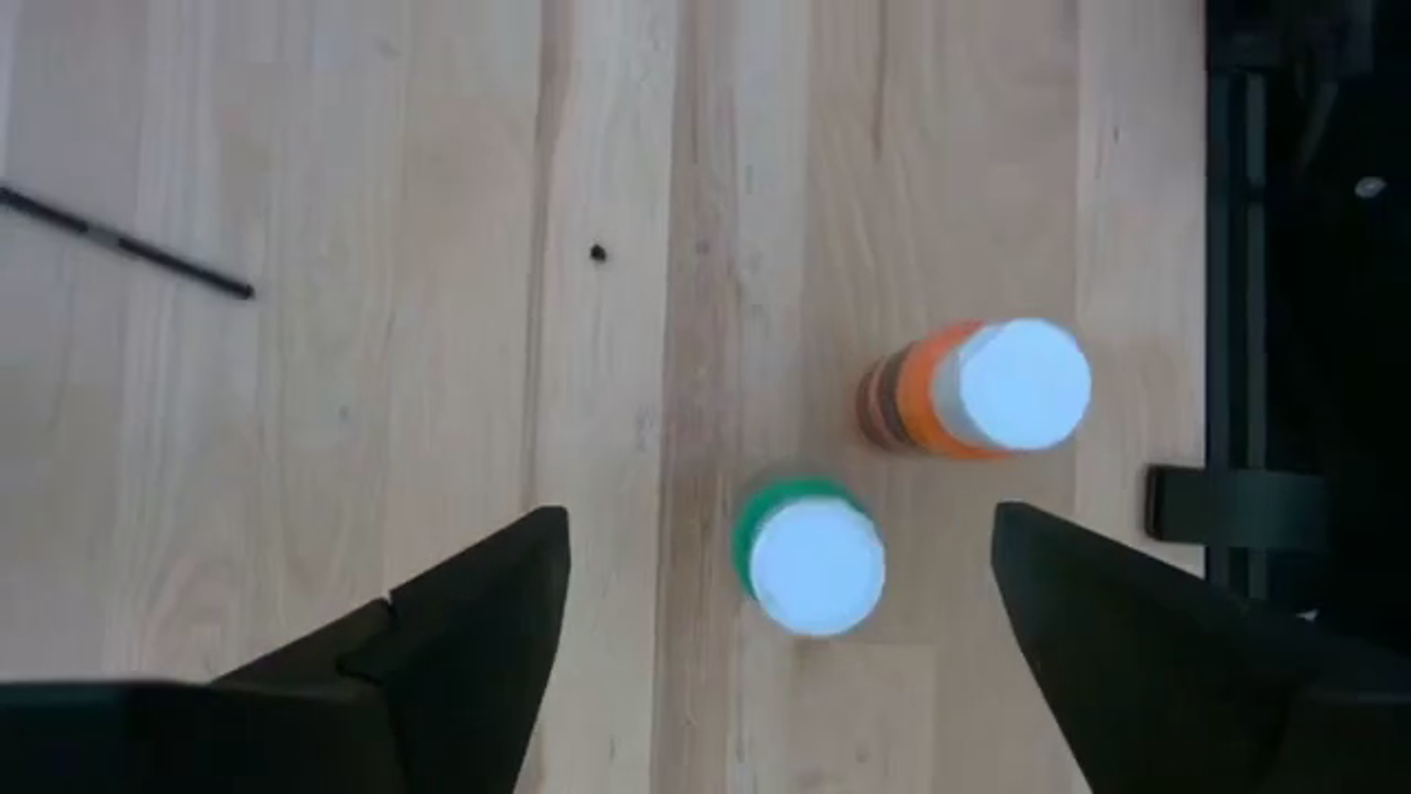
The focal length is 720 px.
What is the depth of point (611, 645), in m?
0.238
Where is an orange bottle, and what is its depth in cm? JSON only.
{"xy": [971, 393], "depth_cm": 14.0}
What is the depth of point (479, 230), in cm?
24.2
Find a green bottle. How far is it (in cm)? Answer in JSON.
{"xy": [810, 559], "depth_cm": 14.0}
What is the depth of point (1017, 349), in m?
0.140
